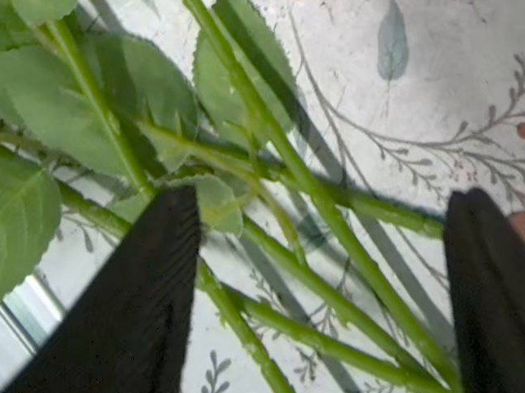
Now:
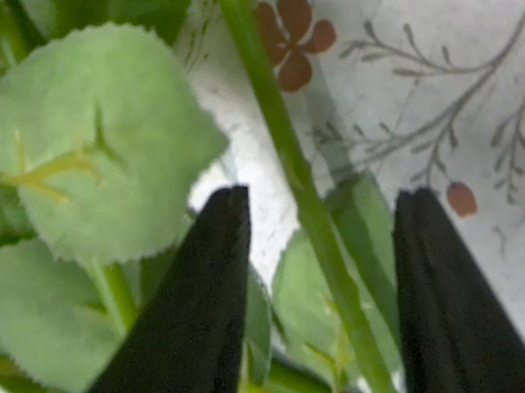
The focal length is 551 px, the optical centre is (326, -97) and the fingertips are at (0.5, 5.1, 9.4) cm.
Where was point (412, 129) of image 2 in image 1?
out of view
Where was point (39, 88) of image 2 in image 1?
out of view
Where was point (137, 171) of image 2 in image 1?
out of view
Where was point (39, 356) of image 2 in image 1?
[41, 121]
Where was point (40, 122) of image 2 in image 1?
out of view
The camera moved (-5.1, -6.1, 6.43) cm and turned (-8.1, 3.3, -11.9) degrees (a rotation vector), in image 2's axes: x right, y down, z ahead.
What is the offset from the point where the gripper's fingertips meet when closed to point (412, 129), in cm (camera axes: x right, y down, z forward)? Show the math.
Same point in image 1: out of view, so can't triangulate
Depth ≈ 11.0 cm
Right of the camera ≈ 1.7 cm
Down from the camera ≈ 4.2 cm
From the fingertips = (right, down, depth) − fingertips = (1.7, 4.2, 11.0) − (0.5, 5.1, 9.4) = (1.2, -0.9, 1.6) cm
Between the fingers? no
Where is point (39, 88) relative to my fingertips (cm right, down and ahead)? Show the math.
Same point in image 1: out of view, so can't triangulate
Depth ≈ 8.1 cm
Right of the camera = (x − centre x) × depth / focal length = (39 − 326) × 8.1 / 551 = -4.2 cm
Down from the camera = (y − centre y) × depth / focal length = (88 − (-97)) × 8.1 / 551 = 2.7 cm
From the fingertips = (right, down, depth) − fingertips = (-4.2, 2.7, 8.1) − (0.5, 5.1, 9.4) = (-4.7, -2.4, -1.3) cm
Between the fingers? no
